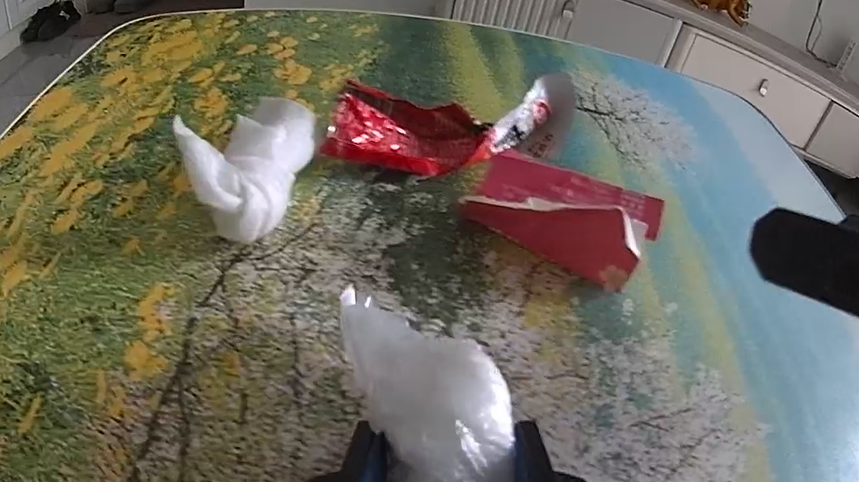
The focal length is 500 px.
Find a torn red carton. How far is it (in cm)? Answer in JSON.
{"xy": [587, 225], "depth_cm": 16.8}
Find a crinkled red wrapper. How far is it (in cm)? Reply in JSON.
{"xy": [376, 127], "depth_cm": 20.0}
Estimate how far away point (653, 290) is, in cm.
19.3
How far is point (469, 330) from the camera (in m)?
0.16
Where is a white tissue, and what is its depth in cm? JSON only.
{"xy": [246, 182], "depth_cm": 14.8}
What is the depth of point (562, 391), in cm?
15.5
